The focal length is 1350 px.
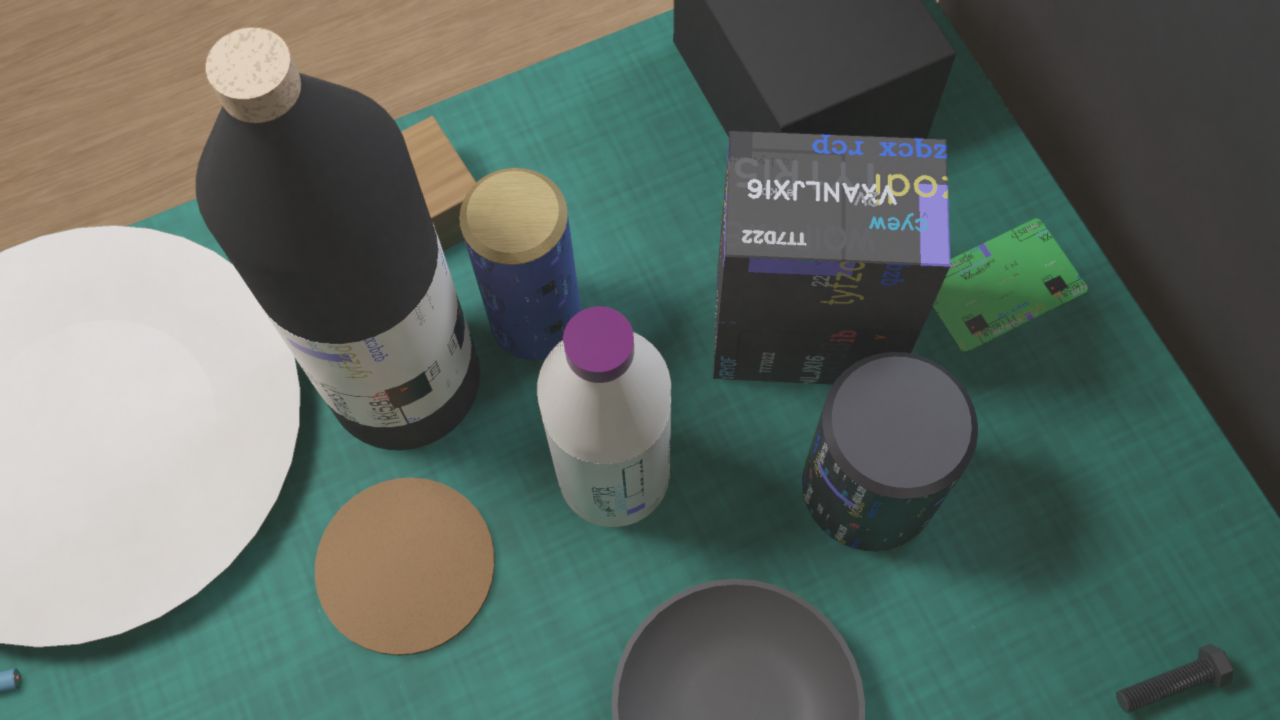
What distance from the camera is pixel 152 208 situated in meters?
1.852

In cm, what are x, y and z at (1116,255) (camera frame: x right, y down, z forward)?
(33.0, -7.2, 93.5)

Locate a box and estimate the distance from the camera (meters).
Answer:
(826, 252), 0.620 meters

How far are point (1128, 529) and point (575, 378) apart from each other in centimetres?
33.6

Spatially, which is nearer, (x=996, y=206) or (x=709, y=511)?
(x=709, y=511)

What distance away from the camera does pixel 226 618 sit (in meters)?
0.720

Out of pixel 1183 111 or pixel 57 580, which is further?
pixel 1183 111

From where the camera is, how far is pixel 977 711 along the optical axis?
27.40 inches

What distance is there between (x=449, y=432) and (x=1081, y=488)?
0.351m

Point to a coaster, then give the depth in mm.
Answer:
(404,566), 725 mm

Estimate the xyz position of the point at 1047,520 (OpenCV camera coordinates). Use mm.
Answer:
(221, 87, 733)

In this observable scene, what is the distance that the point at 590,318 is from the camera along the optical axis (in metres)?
0.573

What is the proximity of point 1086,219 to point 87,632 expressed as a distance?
0.696 meters

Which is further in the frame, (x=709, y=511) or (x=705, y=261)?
(x=705, y=261)

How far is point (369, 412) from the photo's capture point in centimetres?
69.6

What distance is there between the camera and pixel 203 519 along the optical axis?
731 mm

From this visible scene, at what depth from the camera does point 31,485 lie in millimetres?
746

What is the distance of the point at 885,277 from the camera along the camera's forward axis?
24.87 inches

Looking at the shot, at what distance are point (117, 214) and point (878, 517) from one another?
1.476m
